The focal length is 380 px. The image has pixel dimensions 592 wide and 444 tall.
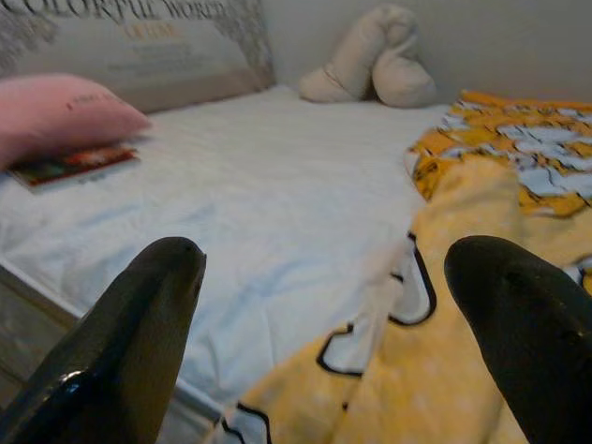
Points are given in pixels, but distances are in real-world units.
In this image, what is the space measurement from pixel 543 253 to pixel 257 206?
1.226 feet

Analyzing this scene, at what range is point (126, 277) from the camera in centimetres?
7.6

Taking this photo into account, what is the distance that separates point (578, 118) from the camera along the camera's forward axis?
97.7cm

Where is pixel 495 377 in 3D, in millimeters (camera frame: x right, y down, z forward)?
(45, 35, 86)

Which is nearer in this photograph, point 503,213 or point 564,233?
point 503,213

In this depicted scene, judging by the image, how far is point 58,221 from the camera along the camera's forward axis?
1.801 ft

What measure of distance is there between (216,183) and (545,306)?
0.623m

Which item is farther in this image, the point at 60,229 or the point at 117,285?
the point at 60,229

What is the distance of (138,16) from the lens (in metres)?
1.056

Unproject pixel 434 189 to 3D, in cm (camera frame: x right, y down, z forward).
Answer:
(20.9, -4.9, 57.1)

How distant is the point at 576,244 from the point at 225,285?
0.405 metres

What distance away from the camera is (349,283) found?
16.06 inches

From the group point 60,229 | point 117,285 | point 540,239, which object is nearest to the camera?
point 117,285

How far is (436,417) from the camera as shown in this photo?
249 mm

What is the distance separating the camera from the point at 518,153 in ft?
2.438

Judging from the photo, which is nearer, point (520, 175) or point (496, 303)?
point (496, 303)

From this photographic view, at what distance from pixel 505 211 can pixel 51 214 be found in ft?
1.982

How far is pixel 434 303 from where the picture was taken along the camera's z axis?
30.1 cm

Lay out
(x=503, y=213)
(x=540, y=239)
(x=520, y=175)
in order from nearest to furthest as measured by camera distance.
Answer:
(x=503, y=213) → (x=540, y=239) → (x=520, y=175)

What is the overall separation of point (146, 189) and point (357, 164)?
384mm

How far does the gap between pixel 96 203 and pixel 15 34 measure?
0.554 metres

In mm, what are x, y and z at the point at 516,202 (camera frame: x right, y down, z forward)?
(230, -20, 393)

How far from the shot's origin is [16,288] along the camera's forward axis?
19.75 inches
